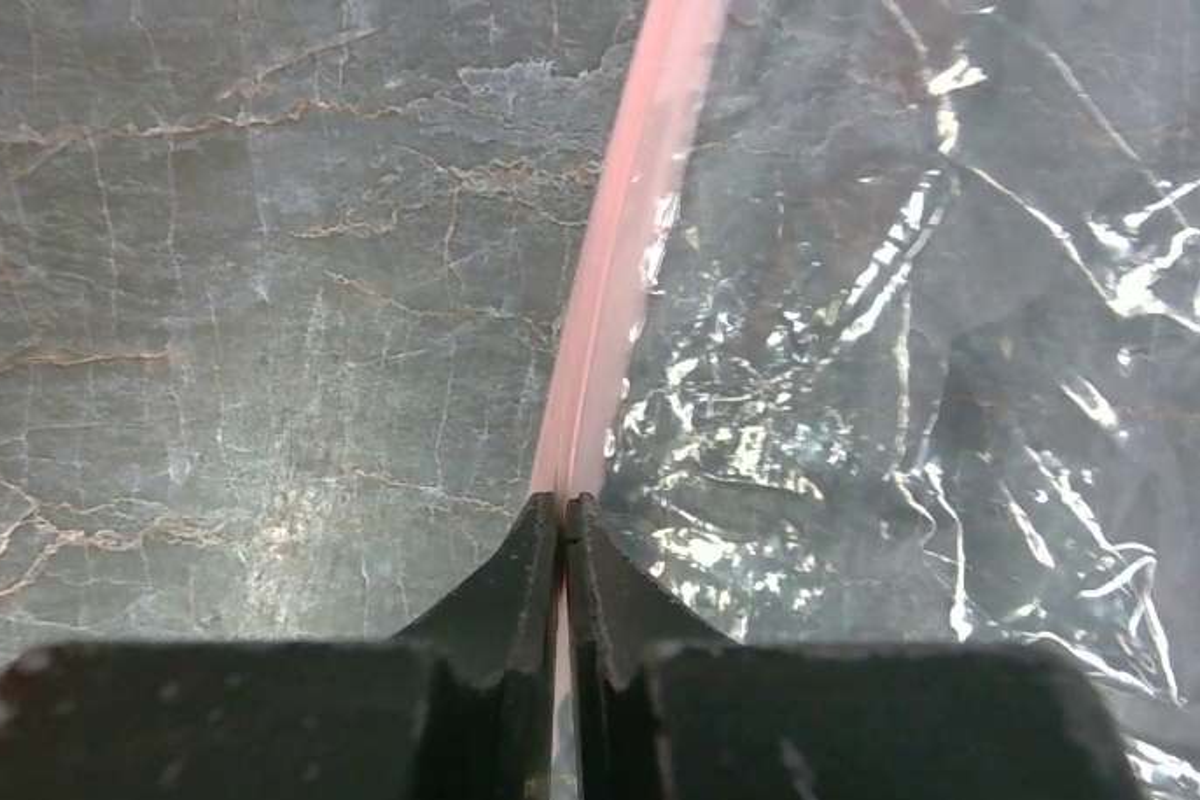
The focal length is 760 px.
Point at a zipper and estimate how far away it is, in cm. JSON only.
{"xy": [630, 265], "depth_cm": 16.2}
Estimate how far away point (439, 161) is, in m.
0.161
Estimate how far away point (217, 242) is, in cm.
16.0
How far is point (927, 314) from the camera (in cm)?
16.3
